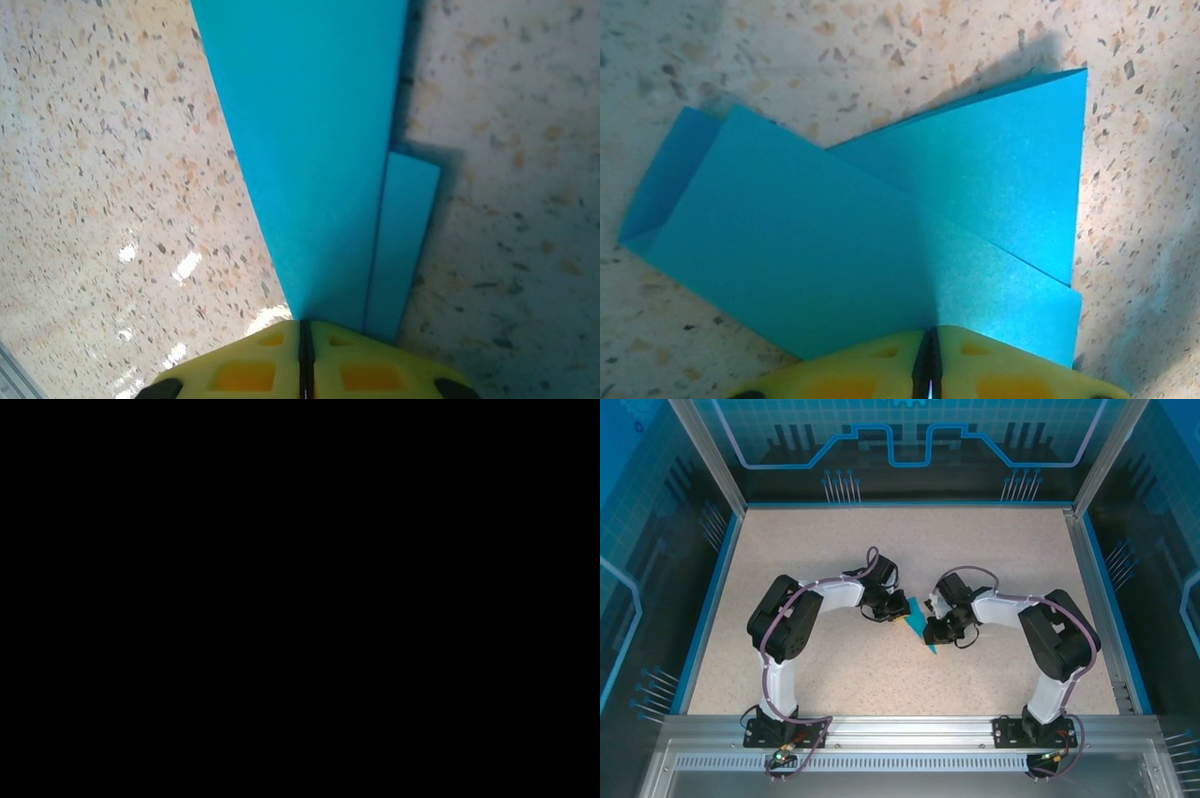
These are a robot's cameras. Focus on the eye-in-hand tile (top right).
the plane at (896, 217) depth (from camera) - 75 mm
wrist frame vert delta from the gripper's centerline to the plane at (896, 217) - 34 mm up
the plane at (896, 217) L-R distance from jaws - 5 mm to the left
